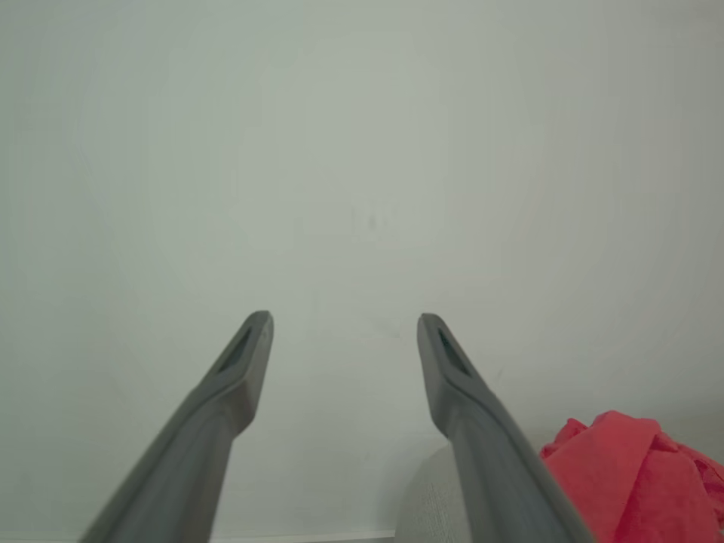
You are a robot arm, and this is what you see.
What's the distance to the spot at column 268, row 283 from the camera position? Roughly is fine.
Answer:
approximately 52 cm
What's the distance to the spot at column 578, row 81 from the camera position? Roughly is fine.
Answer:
approximately 48 cm
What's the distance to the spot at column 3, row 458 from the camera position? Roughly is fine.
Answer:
approximately 55 cm
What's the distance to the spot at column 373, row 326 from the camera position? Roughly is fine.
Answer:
approximately 53 cm
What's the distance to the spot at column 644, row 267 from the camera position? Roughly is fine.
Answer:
approximately 53 cm
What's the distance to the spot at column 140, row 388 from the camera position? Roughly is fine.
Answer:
approximately 54 cm
